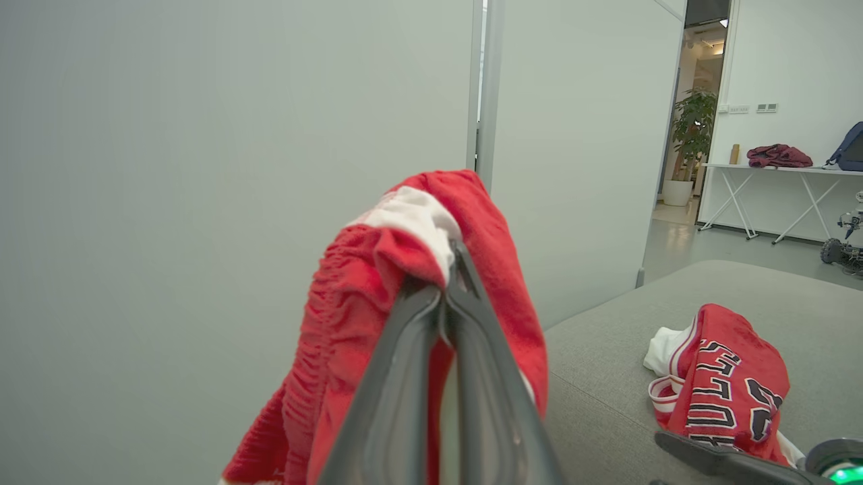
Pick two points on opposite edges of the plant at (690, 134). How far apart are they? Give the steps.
Actual size ≈ 113.0 cm
Edges: (684, 180), (698, 87)
Size in pixels = √((698 - 684)² + (180 - 87)²) = 94 px
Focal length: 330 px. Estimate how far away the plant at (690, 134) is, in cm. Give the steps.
Distance = focal length × actual size / size in pixels = 330 × 113.0 / 94 = 396.7 cm
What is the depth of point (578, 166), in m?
1.01
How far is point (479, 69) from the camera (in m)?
0.73
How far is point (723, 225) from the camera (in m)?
3.56
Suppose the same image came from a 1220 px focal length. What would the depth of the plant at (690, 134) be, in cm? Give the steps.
Distance = focal length × actual size / size in pixels = 1220 × 113.0 / 94 = 1466.6 cm
